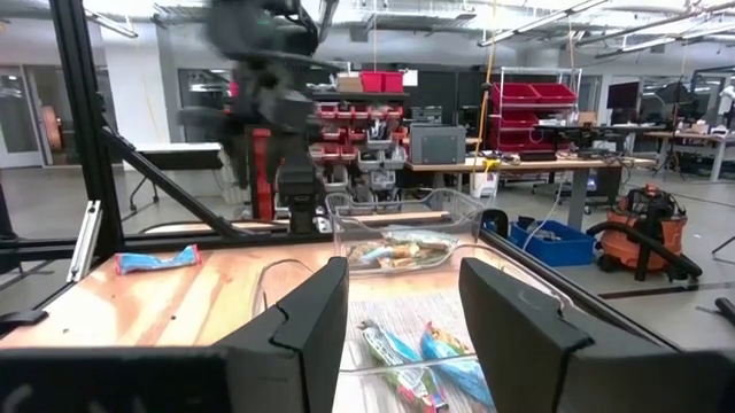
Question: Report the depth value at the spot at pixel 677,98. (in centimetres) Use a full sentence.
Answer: From the viewpoint of this photo, the spot at pixel 677,98 is 477.3 centimetres away.

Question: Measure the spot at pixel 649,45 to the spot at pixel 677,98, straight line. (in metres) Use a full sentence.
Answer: From the spot at pixel 649,45 to the spot at pixel 677,98 it is 0.780 metres.

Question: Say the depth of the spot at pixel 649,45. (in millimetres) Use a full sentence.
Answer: The spot at pixel 649,45 sits 4839 millimetres from the camera.

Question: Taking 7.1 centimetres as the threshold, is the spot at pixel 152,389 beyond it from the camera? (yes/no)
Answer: No.

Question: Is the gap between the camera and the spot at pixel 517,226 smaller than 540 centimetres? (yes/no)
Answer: Yes.

